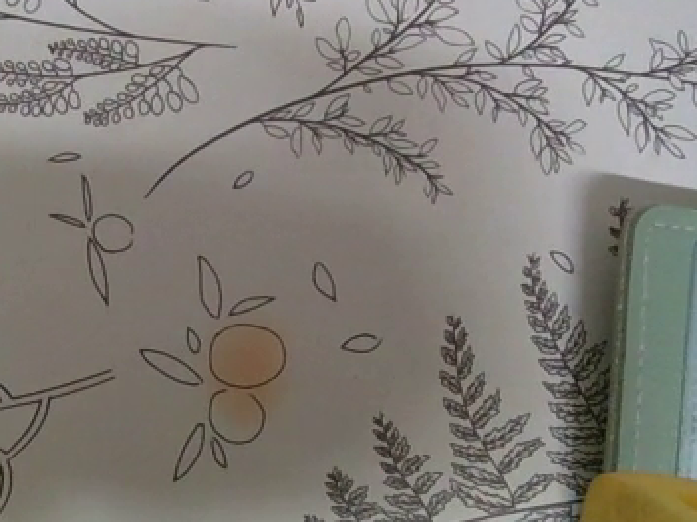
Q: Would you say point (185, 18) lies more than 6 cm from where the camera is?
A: yes
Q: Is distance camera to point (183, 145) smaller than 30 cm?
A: yes
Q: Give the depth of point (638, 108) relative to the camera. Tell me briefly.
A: Close to 14.7 cm.
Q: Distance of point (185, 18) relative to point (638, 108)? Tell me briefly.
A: Around 8.3 cm.
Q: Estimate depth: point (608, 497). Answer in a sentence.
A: I'd say 9.9 cm.
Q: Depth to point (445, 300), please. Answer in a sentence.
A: Its depth is about 13.8 cm.
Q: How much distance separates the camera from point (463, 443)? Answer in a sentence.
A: The camera is 13.8 cm from point (463, 443).
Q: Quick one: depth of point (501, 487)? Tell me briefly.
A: Estimated at 14.0 cm.
